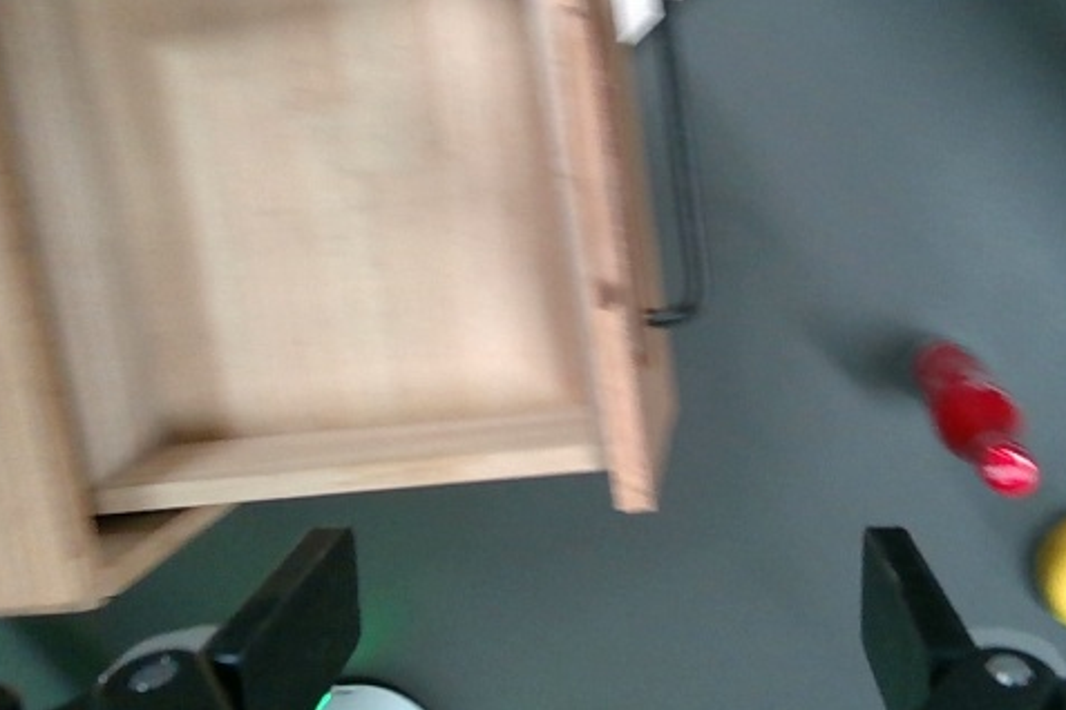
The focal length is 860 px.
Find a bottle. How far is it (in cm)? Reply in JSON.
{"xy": [979, 420], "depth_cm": 51.2}
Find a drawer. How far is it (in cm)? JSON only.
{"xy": [298, 181], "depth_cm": 47.4}
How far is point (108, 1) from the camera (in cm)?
47.0
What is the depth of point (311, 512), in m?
0.746
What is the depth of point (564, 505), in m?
0.713
